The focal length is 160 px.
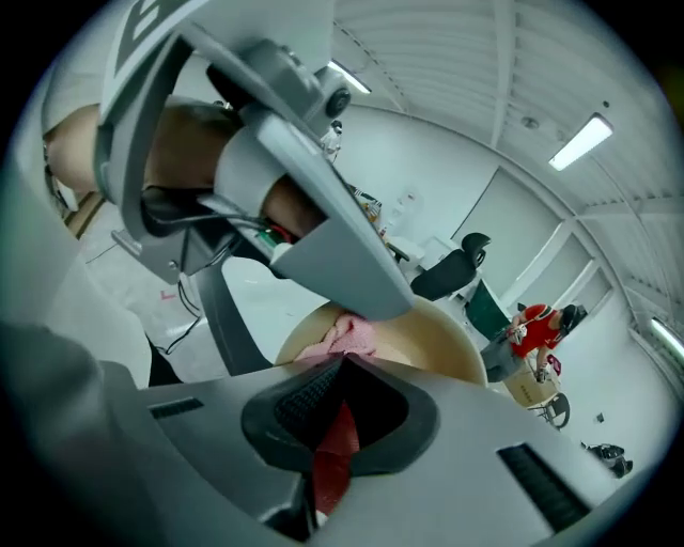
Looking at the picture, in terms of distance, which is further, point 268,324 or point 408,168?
point 408,168

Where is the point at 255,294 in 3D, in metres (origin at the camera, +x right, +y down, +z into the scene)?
(-0.286, 0.064, 0.471)

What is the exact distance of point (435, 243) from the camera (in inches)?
104.35

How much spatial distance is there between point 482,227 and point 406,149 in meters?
2.202

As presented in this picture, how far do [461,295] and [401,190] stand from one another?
2512 mm

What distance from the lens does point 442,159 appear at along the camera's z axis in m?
2.447

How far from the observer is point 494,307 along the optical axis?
203.3 cm

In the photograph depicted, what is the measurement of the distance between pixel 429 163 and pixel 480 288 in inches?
100.65

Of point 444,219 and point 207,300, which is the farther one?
point 444,219

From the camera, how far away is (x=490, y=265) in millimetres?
2526

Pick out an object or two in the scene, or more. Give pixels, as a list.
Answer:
- red cloth (340,434)
- bowl (454,345)

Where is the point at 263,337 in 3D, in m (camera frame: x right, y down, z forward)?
(-0.220, 0.167, 0.386)

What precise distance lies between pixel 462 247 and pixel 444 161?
2673 mm

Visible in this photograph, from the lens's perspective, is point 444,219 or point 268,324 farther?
point 444,219

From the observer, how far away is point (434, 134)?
7.685 feet

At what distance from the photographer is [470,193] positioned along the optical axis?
2.365 m

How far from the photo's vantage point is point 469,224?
102.75 inches

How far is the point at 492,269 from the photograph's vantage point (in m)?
2.511
